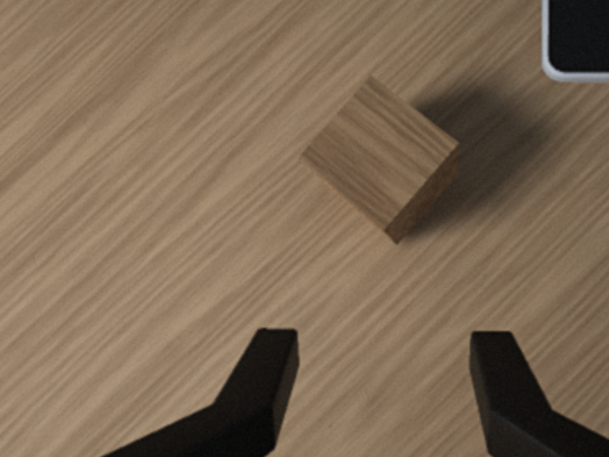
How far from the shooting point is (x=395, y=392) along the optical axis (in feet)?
0.835

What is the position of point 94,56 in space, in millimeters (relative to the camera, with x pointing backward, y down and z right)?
(-329, -101, -121)

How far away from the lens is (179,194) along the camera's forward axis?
300mm

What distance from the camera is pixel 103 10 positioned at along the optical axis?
1.090 ft

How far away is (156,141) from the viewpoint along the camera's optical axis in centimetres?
30.9

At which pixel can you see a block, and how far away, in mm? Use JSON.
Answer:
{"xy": [383, 159], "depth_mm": 220}

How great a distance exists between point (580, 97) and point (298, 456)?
219 mm

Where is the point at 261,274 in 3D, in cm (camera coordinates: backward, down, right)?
(-28.1, 2.2, -2.0)

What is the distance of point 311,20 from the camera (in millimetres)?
295

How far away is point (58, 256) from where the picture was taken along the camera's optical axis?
12.37 inches

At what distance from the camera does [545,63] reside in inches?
9.80

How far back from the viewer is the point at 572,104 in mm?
249
